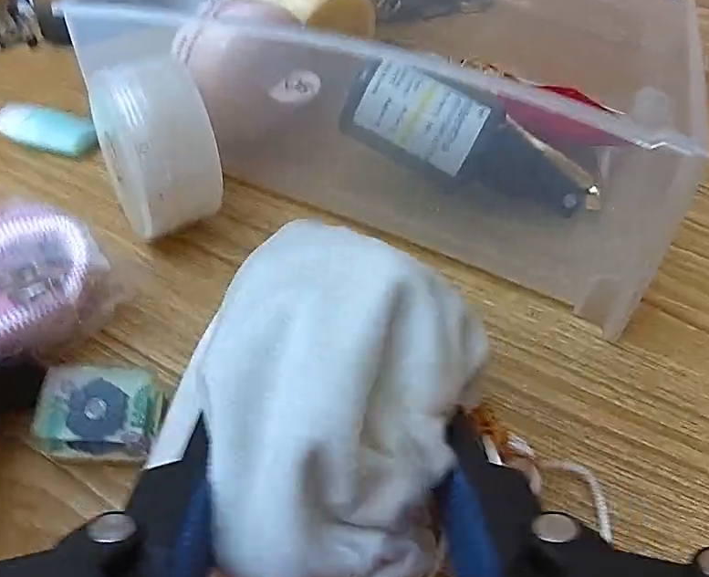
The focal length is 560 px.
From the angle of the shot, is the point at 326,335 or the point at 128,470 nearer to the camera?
the point at 326,335

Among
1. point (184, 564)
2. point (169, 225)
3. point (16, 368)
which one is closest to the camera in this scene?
point (184, 564)

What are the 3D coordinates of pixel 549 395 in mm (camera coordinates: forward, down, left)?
(163, 33, -60)

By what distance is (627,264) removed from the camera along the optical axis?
0.513 feet

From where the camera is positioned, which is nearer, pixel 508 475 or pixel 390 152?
pixel 508 475

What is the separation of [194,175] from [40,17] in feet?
0.924

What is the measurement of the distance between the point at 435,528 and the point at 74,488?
0.102 metres

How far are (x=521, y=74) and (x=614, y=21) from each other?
0.064m

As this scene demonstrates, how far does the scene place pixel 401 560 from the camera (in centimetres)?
9.6

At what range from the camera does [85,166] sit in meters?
0.240

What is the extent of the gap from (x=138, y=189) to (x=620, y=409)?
17.1 cm

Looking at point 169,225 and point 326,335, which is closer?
point 326,335

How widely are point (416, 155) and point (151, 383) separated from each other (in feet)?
0.348

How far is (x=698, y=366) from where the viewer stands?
16.9 cm

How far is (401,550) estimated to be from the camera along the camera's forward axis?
0.096m

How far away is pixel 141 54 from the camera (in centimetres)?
19.8

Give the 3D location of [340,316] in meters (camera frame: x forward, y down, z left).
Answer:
(0.103, 0.005, 0.002)

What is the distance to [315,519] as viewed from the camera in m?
0.090

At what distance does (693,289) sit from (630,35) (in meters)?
0.135

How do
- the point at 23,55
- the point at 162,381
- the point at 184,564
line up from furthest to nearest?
the point at 23,55
the point at 162,381
the point at 184,564

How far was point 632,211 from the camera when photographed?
143 millimetres

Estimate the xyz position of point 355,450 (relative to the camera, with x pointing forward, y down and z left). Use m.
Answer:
(0.093, 0.027, 0.000)

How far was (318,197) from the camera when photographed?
0.700ft
